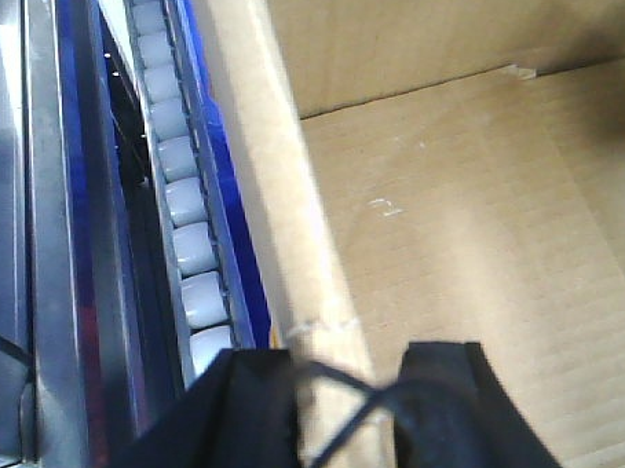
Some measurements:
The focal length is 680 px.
From where this photo was taken, how far away is the surface at x=584, y=376 (cm)? Number only. 30.4
From where this photo was taken, how far away is the surface at x=587, y=123 (cm)? Number only. 35.7
From where this photo was taken, how far away is the surface at x=284, y=364 (cm)? Number only. 10.5
From where this photo was taken, how far away is the surface at x=576, y=269 (cm)? Number only. 32.2
